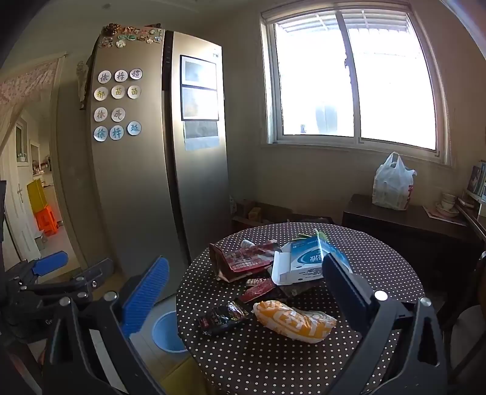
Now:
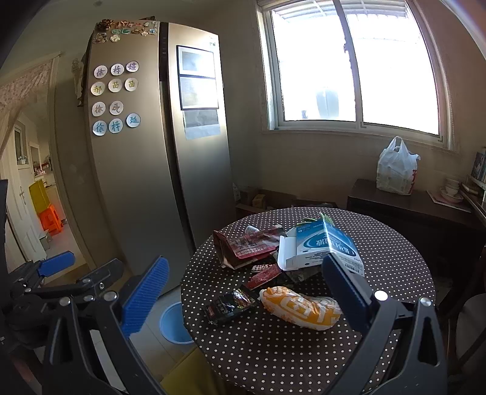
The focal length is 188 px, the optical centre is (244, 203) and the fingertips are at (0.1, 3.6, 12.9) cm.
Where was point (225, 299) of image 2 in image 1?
[219, 311]
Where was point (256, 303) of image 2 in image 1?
[249, 315]
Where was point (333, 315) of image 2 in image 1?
[325, 329]
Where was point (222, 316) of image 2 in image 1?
[216, 327]
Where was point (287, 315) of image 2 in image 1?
[279, 328]
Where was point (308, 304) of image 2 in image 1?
[300, 318]
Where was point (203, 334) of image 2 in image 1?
[197, 344]
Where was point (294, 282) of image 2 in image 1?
[287, 297]
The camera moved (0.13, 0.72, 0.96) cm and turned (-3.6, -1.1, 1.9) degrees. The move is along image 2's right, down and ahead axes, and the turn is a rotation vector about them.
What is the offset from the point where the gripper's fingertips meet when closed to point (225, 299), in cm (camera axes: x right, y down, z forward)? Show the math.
In image 1: (219, 311)
Lens distortion: too large to triangulate
Depth ≈ 29.7 cm
Right of the camera ≈ -3.3 cm
Down from the camera ≈ 16.8 cm
Offset = (right, down, depth) − fingertips = (-3.3, 16.8, 29.7) − (0.1, 3.6, 12.9) = (-3.4, 13.2, 16.8) cm
Between the fingers? no
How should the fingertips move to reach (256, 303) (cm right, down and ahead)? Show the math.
In image 1: (249, 315)
Lens distortion: too large to triangulate
Depth ≈ 29.2 cm
Right of the camera ≈ 2.0 cm
Down from the camera ≈ 17.4 cm
Offset = (right, down, depth) − fingertips = (2.0, 17.4, 29.2) − (0.1, 3.6, 12.9) = (1.9, 13.8, 16.3) cm
Between the fingers? no
